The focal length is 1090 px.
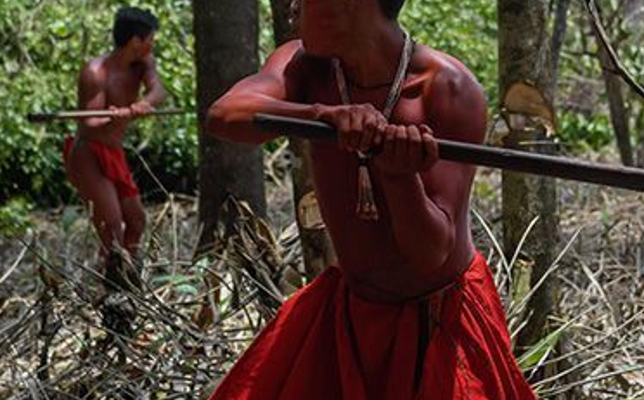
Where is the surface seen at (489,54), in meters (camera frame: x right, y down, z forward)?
(1.72, -1.49, 11.13)

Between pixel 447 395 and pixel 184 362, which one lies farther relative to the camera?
pixel 184 362

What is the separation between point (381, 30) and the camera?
6.75 ft

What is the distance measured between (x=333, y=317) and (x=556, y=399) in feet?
4.40

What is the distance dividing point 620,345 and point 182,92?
6.69 meters

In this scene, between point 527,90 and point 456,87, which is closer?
point 456,87

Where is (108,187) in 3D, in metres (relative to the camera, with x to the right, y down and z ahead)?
(-1.09, -0.06, 5.55)

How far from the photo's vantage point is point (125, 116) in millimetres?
5517

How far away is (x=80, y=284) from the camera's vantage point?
11.0 ft

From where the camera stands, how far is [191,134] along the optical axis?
962cm

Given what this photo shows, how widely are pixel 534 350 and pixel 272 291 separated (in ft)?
2.69

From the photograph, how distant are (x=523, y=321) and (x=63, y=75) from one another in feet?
23.1

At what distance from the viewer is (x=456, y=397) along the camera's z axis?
204 cm

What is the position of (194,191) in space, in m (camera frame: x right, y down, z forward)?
(-1.15, -0.08, 9.83)

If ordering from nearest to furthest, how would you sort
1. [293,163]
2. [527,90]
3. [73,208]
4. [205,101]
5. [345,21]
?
[345,21], [527,90], [293,163], [205,101], [73,208]

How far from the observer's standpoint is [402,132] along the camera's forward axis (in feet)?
5.73

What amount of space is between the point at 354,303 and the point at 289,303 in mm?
165

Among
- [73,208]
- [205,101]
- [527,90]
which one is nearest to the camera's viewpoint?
[527,90]

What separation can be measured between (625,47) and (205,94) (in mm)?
5677

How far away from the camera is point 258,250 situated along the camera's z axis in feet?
11.9

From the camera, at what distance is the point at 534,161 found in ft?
5.79

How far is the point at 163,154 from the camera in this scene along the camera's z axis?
31.8ft

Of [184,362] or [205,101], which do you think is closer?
[184,362]
